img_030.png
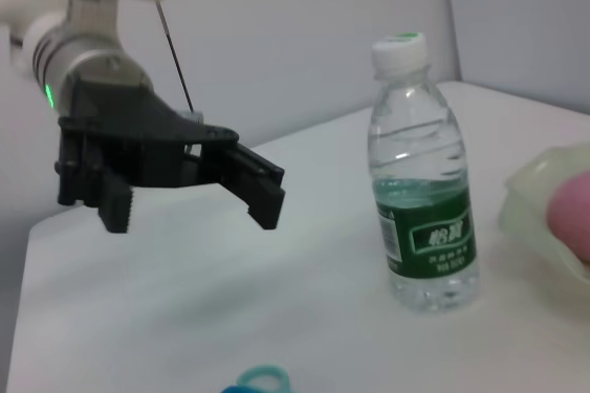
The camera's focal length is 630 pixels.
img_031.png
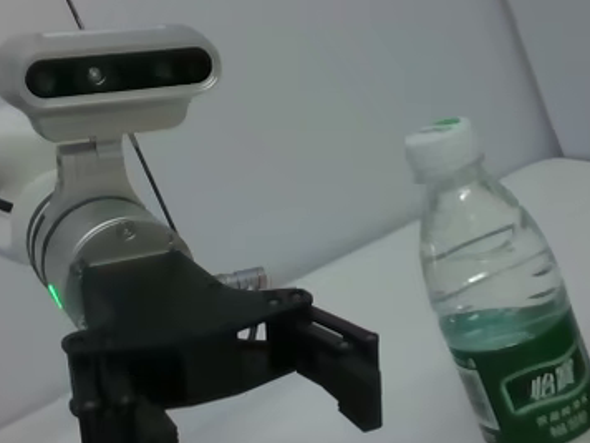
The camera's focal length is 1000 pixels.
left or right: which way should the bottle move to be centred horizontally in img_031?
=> Left.
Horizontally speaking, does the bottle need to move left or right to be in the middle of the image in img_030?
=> Left.
